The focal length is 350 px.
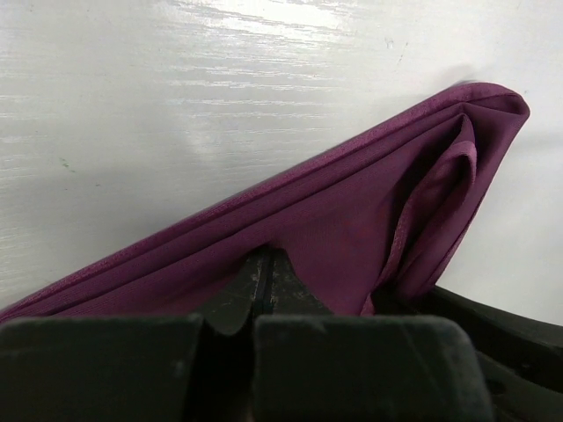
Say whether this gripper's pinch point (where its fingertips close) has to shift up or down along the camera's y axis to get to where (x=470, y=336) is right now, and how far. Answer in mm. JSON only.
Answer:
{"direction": "down", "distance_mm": 44}

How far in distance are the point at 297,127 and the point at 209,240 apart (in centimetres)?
5.4

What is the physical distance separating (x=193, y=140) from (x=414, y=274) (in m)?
0.137

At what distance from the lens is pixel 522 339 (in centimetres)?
15.0

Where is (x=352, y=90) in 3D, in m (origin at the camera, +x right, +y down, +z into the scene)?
(0.027, -0.049, 0.135)

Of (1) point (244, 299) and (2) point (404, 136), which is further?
(2) point (404, 136)

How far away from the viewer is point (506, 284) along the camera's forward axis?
0.319 meters

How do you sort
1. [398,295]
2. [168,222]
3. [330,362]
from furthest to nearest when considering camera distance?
[398,295] → [168,222] → [330,362]

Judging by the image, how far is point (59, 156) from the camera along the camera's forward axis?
0.098 metres

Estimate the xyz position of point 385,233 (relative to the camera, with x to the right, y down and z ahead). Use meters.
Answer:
(0.053, 0.009, 0.178)

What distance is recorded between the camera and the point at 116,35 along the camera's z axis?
91mm

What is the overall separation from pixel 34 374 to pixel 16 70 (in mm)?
85

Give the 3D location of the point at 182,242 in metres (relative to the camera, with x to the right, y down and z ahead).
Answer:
(-0.037, 0.010, 0.125)

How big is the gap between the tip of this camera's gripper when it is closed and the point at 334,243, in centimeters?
3.4

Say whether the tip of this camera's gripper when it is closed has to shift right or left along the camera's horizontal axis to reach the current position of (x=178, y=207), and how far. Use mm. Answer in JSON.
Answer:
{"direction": "left", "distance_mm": 32}

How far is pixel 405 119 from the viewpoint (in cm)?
15.2

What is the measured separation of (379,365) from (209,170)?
0.334 ft

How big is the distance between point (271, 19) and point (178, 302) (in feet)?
0.356

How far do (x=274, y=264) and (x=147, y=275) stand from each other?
47 millimetres

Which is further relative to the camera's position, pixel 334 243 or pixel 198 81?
pixel 334 243

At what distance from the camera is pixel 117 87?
0.097 m

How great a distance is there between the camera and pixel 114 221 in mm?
114

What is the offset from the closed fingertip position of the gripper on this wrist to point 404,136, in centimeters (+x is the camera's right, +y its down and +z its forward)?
(6.0, -5.2, 0.5)

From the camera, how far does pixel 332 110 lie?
13.5 cm

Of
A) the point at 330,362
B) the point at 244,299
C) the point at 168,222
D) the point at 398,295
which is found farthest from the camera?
the point at 398,295

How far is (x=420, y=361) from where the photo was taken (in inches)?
1.25
